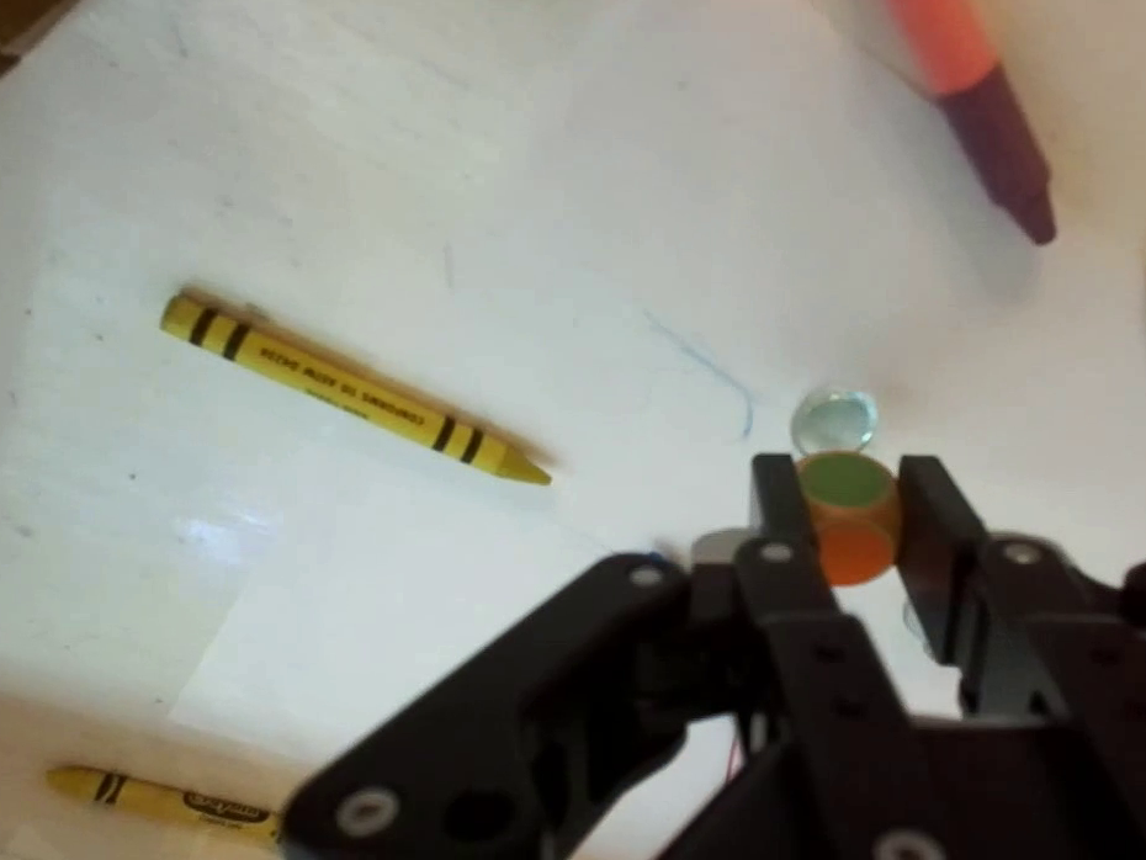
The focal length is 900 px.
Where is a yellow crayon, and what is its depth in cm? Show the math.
Position in the image: (208, 328)
Edges: (166, 307), (550, 478)
Span in the image = sqrt((550 - 166)**2 + (478 - 307)**2) = 420 px
Actual span ~ 8.6 cm
Depth = focal length * actual span / span in the image = 900 * 8.6 / 420 = 18.4 cm
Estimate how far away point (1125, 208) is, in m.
0.164
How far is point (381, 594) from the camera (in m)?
0.244
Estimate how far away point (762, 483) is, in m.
0.155
